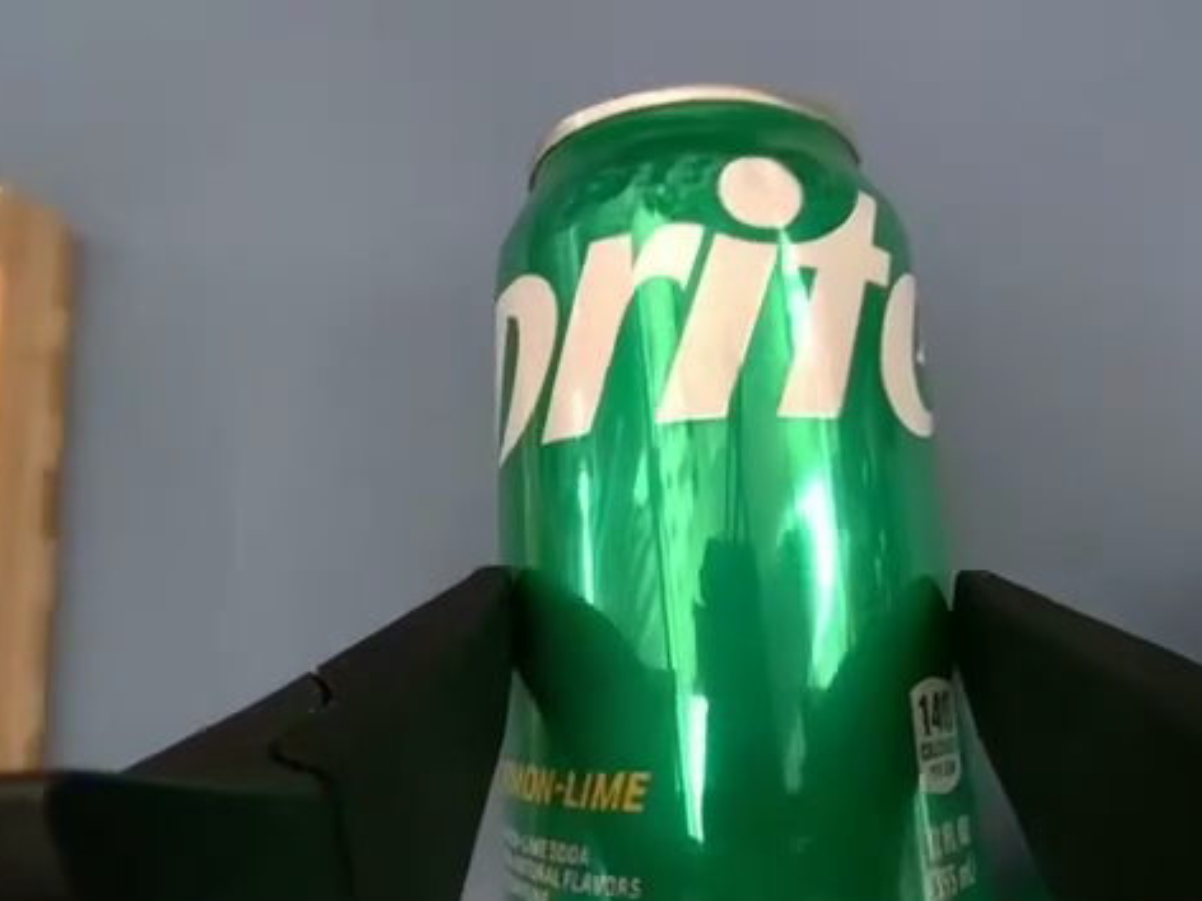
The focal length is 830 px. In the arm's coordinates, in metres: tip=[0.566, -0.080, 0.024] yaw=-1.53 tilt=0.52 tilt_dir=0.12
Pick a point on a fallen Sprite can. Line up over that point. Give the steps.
Fallen Sprite can: pixel (716, 484)
Going straight down, the gripper lands at: (738, 609)
Gap right in the picture ≈ -0.003 m
Gap up in the picture ≈ 0.013 m
Picture right, in the arm's axes = (cos(yaw), sin(yaw)) = (cos(-1.53), sin(-1.53)) = (0.041, -0.999)
Picture up, in the arm's axes = (-sin(yaw), cos(yaw)) = (0.999, 0.041)
Move = gap right × picture right + gap up × picture up = -0.003 × (0.041, -0.999) + 0.013 × (0.999, 0.041) = (0.013, 0.004) m
Goal = tip + move = (0.566, -0.080) + (0.013, 0.004) = (0.579, -0.076) m
Distance to move = √(0.013² + 0.004²) = 0.014 m
Lined up already (within 0.02 m)? 0.014 < 0.02, so yes
